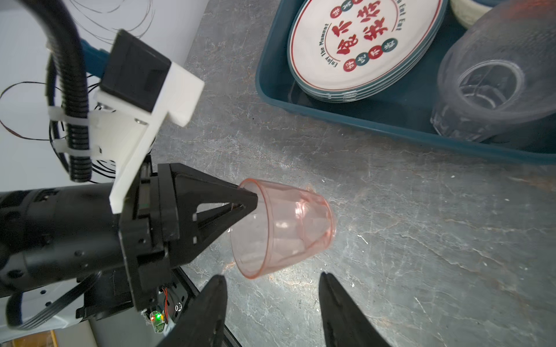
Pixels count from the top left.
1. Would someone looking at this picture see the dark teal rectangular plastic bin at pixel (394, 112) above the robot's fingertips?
Yes
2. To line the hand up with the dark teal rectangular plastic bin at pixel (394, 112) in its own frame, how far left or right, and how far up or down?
Right by 169 millimetres / up by 37 millimetres
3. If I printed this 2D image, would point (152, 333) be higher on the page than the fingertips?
No
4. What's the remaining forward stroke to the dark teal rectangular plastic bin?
Around 204 millimetres
